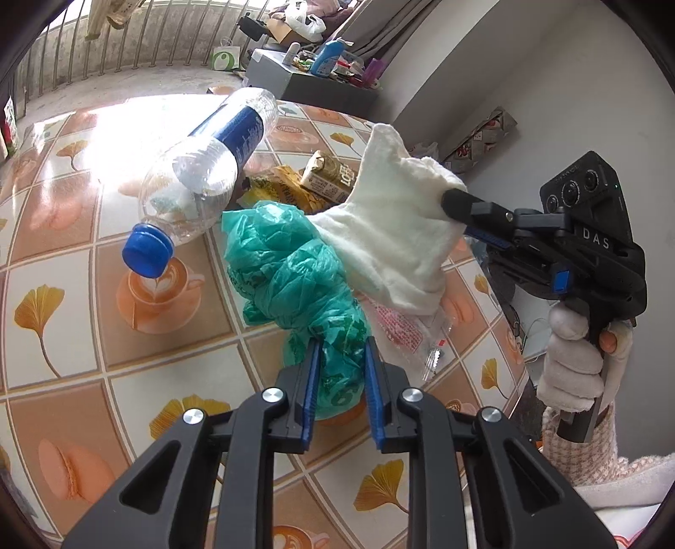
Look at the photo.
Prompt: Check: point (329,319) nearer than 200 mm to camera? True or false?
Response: True

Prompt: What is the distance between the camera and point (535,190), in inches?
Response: About 46.0 in

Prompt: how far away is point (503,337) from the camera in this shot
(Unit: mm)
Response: About 323 mm

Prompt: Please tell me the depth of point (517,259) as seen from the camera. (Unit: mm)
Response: About 162 mm

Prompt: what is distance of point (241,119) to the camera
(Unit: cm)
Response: About 18.2 cm

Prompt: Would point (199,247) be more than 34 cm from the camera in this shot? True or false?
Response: False

